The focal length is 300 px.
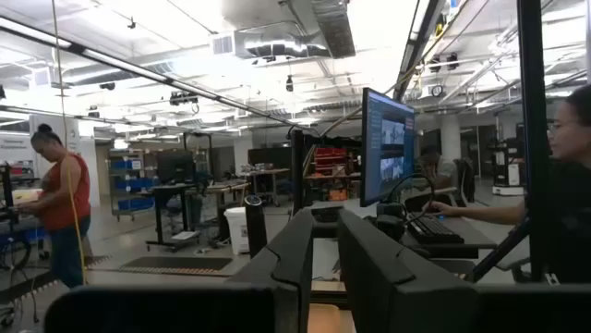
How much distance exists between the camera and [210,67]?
12.278 feet

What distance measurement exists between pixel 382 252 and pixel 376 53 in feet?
14.530

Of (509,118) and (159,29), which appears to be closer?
(159,29)

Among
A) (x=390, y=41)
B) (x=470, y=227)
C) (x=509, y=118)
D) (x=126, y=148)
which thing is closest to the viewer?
(x=470, y=227)

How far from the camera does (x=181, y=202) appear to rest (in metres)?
4.605

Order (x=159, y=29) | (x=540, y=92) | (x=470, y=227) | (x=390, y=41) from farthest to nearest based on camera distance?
(x=390, y=41) > (x=159, y=29) > (x=470, y=227) > (x=540, y=92)

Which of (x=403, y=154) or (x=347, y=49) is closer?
(x=403, y=154)

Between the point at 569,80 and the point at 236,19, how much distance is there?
4.458 m

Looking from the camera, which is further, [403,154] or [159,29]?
[159,29]

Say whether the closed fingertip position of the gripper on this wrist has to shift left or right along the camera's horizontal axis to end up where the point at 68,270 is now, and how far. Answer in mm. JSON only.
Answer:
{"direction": "left", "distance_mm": 1764}

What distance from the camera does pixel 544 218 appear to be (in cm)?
67.7

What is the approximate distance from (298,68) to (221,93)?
4.943 feet

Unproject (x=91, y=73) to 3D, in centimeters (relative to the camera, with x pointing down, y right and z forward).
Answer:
(-128.8, -277.9, 399.3)

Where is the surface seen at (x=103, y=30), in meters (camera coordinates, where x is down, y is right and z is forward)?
(-1.573, -2.198, 3.353)

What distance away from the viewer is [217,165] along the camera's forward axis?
5.389 metres

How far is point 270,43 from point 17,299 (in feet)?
11.786

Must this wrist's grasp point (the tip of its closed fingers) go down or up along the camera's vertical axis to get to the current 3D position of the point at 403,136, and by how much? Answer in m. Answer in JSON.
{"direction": "up", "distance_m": 0.165}

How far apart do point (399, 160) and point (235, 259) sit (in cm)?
303.4

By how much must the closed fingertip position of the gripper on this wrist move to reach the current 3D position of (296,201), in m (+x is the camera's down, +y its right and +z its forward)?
(0.118, -0.016, 1.186)

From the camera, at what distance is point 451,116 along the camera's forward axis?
15.636 feet

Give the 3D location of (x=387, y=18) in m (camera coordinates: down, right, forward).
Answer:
(-1.618, 0.962, 3.207)

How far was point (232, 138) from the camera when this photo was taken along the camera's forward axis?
543.3 centimetres

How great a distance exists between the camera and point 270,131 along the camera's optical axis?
17.899 feet

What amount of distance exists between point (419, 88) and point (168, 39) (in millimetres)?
3651

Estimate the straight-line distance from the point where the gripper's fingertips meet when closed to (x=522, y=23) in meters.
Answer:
0.818

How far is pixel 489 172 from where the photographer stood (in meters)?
4.797

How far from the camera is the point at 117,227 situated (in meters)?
5.325
